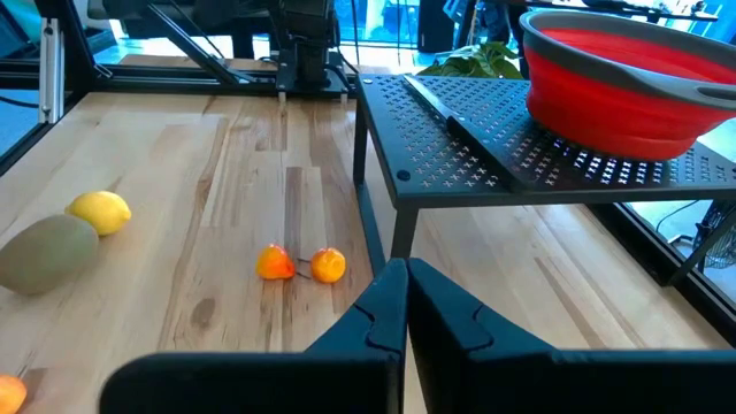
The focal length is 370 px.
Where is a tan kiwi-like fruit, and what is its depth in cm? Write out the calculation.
Pixel: (50, 252)
Opposite edges: (28, 226), (63, 282)
Apparent size = √((63 - 28)² + (282 - 226)²) = 66 px
Physical size ≈ 5.2 cm
Depth = focal length × physical size / apparent size = 370 × 5.2 / 66 = 29.2 cm
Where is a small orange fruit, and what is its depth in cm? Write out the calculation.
Pixel: (328, 259)
Opposite edges: (311, 265), (345, 265)
Apparent size = 345 - 311 = 34 px
Physical size ≈ 3.2 cm
Depth = focal length × physical size / apparent size = 370 × 3.2 / 34 = 34.8 cm
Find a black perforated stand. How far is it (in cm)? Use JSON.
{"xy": [438, 173], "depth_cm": 27.0}
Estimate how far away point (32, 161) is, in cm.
44.6
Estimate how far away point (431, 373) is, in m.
0.077
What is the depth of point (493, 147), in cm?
28.6
